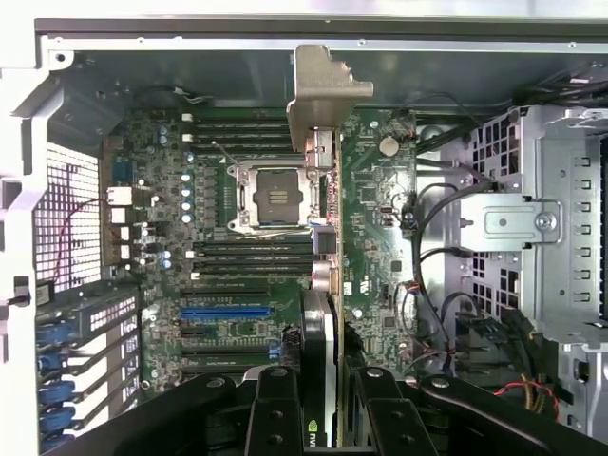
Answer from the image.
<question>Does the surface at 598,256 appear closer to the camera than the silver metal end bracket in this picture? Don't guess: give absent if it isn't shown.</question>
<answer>no</answer>
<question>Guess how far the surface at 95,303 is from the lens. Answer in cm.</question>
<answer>29.7 cm</answer>
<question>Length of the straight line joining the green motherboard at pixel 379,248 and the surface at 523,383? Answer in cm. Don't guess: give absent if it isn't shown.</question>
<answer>17.1 cm</answer>
